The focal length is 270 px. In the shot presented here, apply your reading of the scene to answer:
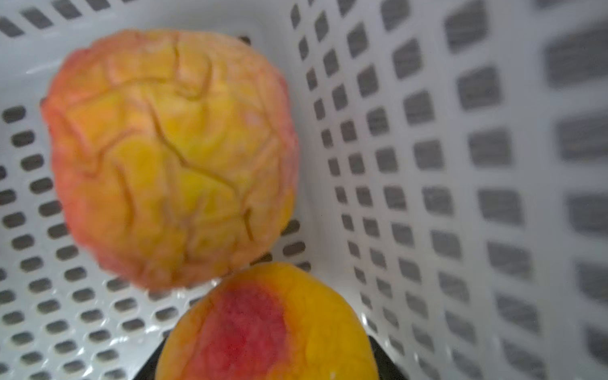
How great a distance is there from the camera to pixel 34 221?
0.102 metres

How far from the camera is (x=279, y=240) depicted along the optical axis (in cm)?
12.1

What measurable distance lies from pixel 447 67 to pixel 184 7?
0.271 feet

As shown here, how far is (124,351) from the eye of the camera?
11.3 centimetres

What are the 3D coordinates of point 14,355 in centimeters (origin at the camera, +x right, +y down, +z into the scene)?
(-12.7, 6.8, 10.5)

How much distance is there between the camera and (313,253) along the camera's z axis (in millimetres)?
123

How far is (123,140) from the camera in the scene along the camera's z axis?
0.055m

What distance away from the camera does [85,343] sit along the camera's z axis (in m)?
0.110

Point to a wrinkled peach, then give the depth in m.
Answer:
(172, 156), 0.058 m

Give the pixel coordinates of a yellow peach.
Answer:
(264, 353)

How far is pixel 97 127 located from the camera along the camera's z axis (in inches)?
2.14

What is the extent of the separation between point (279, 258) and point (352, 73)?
7.7 centimetres

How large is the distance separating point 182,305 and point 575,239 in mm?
127

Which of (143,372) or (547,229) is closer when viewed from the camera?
(547,229)

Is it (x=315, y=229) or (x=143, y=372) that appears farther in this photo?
(x=315, y=229)

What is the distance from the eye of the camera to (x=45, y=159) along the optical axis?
0.100 m

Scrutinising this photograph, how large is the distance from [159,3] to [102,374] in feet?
0.475

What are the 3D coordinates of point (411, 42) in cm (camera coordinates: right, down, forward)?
(2.4, -3.1, 6.4)

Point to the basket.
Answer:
(490, 160)

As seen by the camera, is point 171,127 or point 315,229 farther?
point 315,229
